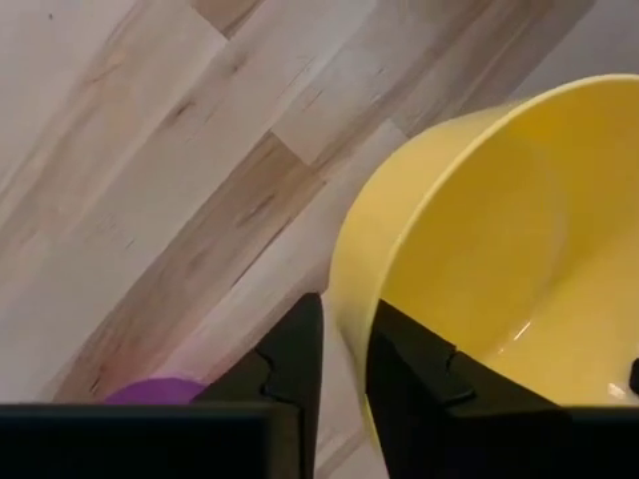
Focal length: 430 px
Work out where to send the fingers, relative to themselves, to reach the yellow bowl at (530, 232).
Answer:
right by 6.9 centimetres / up by 0.9 centimetres / forward by 4.3 centimetres
